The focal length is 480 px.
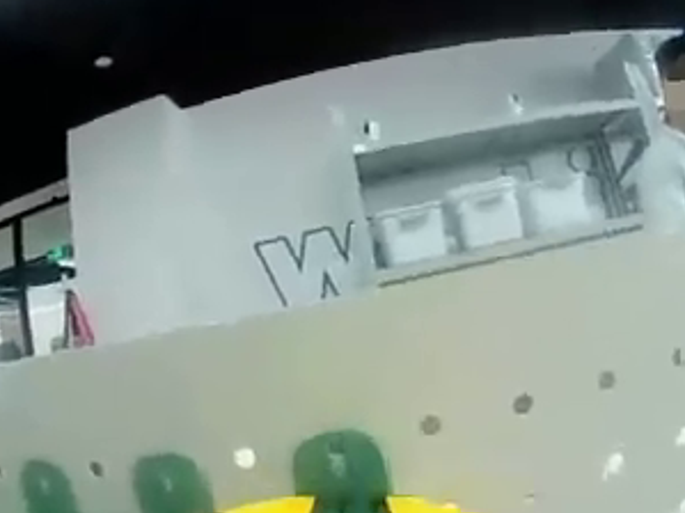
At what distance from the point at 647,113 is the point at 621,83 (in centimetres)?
46.1

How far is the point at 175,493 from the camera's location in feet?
0.408

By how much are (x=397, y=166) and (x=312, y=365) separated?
228.0 cm

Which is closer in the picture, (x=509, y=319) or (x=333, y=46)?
(x=509, y=319)

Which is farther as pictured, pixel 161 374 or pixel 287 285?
pixel 287 285

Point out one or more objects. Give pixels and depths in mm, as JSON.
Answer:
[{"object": "white pegboard", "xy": [658, 397], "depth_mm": 115}]

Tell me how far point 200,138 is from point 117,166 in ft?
1.739

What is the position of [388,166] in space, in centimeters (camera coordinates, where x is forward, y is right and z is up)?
(230.4, 22.1, 43.6)

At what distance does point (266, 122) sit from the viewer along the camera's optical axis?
9.075ft

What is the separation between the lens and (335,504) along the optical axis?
114 mm

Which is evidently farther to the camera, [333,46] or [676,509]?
[333,46]

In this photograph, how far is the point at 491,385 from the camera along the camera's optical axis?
0.395ft

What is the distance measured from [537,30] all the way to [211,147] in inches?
85.32

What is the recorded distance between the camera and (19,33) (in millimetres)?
1796

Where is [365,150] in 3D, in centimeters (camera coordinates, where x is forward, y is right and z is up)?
(207.0, 10.0, 46.2)

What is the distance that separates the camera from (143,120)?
2.665 metres

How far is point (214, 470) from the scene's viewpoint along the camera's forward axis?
124 millimetres

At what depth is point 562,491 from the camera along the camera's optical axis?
0.115 meters
